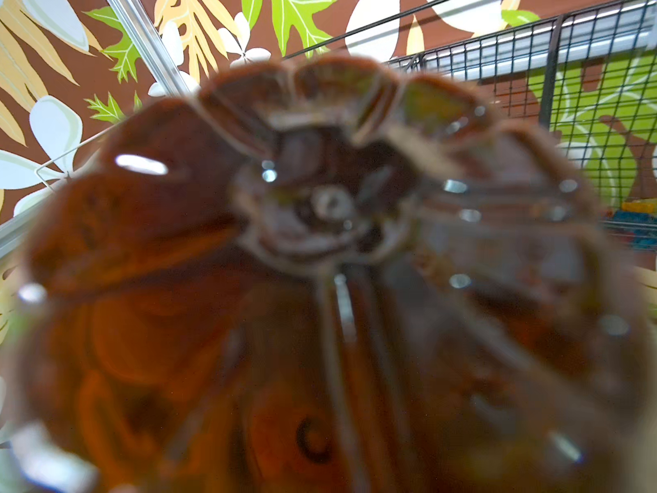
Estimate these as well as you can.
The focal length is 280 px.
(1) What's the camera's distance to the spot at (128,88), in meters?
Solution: 0.495 metres
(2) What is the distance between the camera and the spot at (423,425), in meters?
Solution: 0.079 metres
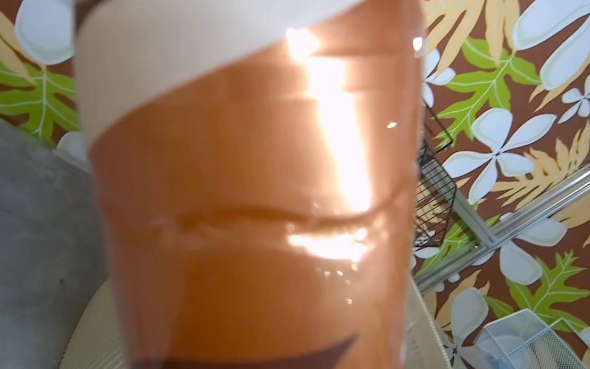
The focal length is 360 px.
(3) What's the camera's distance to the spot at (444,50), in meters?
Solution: 0.568 metres
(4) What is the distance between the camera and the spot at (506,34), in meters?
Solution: 0.572 metres
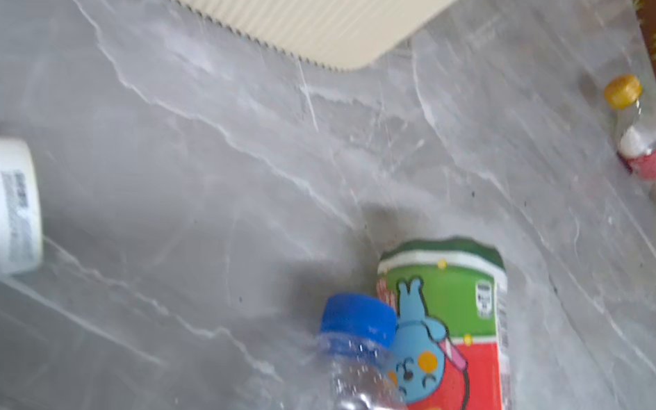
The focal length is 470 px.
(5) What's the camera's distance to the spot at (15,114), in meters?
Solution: 0.178 metres
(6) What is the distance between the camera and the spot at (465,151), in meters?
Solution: 0.332 metres
